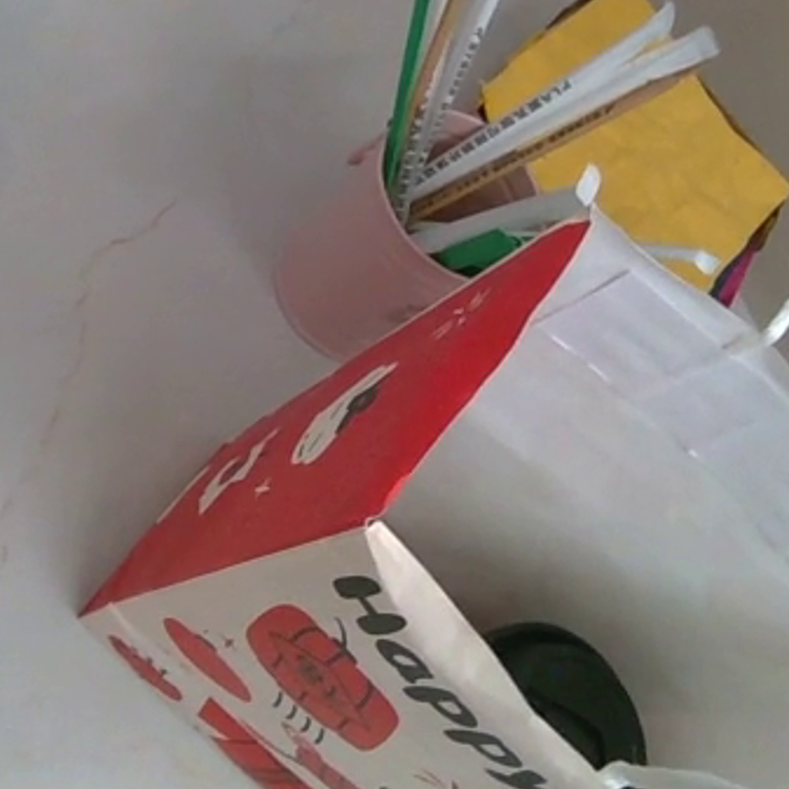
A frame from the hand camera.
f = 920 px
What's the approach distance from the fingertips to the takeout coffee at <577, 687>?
0.18 meters
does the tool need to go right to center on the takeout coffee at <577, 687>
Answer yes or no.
Yes
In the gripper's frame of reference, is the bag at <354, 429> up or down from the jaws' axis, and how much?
Down 0.06 meters
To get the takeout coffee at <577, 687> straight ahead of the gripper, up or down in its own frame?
Down
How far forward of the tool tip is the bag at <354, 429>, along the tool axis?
0.13 meters
